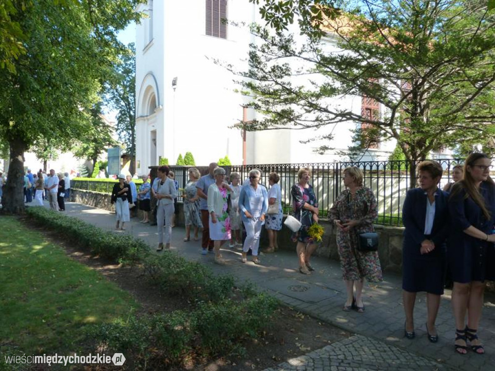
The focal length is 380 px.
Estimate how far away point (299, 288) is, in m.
5.973
